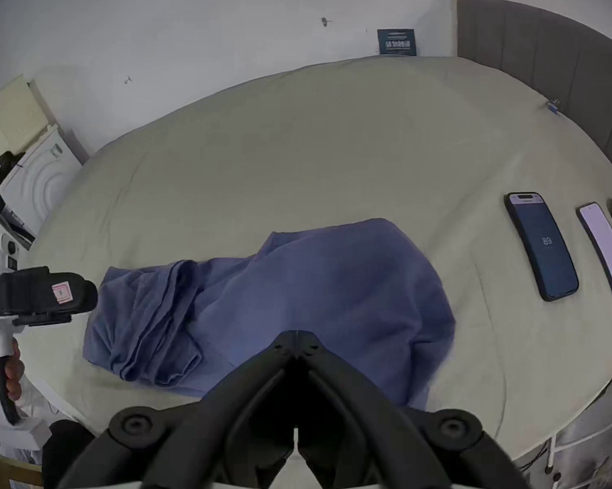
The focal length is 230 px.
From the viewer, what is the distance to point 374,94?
1.487ft

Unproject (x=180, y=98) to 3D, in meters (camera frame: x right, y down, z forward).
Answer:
(-0.617, -0.713, 0.867)

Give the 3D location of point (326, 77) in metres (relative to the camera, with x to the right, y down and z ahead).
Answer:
(0.067, -0.521, 0.597)

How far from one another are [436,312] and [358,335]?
0.191ft

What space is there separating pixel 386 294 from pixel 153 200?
45.0 centimetres

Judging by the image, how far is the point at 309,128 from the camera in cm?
40.6

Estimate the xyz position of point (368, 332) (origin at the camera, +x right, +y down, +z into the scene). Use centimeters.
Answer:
(4.4, 6.2, 15.0)

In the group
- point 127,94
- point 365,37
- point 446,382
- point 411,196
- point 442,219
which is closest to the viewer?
point 446,382

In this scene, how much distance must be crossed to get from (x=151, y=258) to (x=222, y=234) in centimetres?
12.8

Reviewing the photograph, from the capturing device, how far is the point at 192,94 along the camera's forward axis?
2.834ft

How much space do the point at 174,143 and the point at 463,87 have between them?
0.805m

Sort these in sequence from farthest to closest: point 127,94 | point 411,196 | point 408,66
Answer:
point 127,94, point 408,66, point 411,196

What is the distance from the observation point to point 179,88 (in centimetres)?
82.8

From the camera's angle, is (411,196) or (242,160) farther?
(242,160)

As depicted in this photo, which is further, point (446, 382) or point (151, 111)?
point (151, 111)

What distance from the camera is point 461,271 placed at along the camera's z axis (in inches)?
7.93

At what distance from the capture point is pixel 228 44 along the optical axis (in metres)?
0.699

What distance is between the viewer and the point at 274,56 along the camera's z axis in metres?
0.770

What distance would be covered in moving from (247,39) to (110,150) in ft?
2.835

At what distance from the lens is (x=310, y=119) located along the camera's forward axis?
43.0 centimetres

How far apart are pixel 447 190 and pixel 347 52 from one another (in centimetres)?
91.9

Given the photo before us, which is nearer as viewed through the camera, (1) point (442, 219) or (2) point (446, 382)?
(2) point (446, 382)

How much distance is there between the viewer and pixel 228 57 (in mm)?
748
